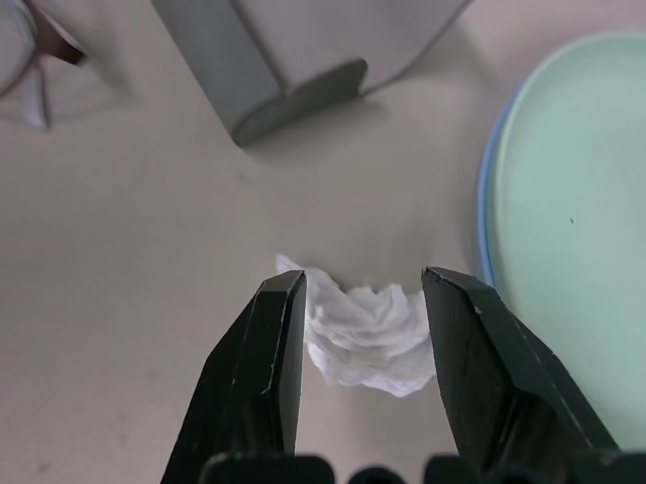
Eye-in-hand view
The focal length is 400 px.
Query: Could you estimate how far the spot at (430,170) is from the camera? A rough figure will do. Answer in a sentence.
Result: It's 7 in away.
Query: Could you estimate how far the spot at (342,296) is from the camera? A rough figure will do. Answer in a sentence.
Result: It's 6 in away.
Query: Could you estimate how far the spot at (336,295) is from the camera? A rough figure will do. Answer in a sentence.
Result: It's 6 in away.
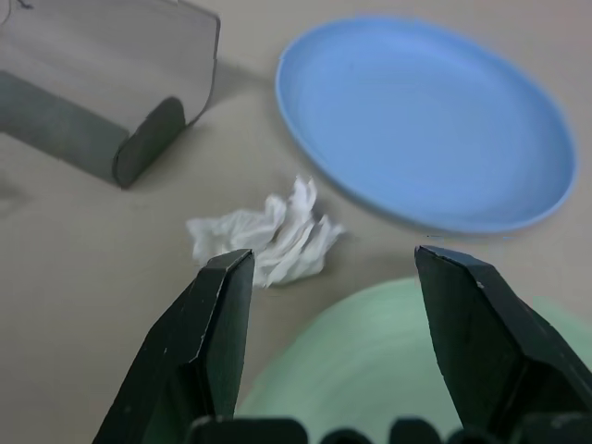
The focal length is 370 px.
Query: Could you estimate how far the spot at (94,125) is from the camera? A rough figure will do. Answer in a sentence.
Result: It's 7 in away.
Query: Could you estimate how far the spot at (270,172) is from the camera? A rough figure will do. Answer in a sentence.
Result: It's 8 in away.
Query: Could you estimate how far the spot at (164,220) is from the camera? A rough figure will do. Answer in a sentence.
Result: It's 7 in away.
